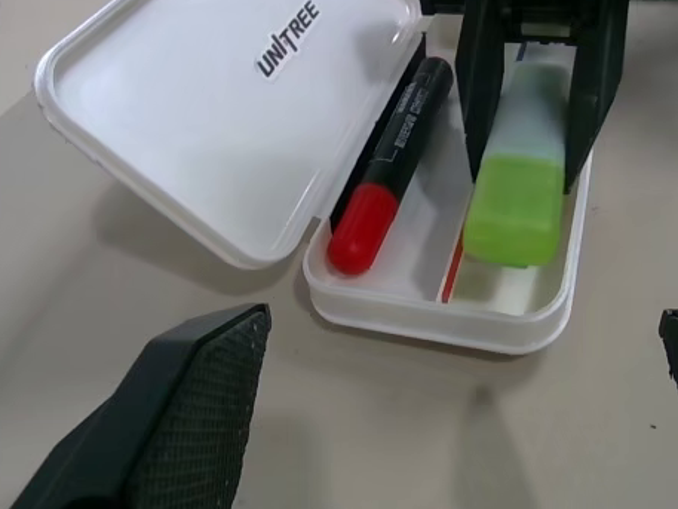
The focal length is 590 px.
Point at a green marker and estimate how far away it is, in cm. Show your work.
Location: (521, 183)
Opposite edges: (483, 156), (564, 167)
Span in pixels = √((564 - 483)² + (167 - 156)²) = 82 px
Physical span ≈ 2.5 cm
Depth = focal length · physical span / span in pixels = 590 · 2.5 / 82 = 18.0 cm
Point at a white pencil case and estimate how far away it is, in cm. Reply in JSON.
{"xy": [221, 94], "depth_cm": 19.0}
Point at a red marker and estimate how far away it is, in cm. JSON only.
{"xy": [387, 177], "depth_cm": 20.5}
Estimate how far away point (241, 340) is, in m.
0.087
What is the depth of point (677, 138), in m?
0.225
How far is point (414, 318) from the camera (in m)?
0.178
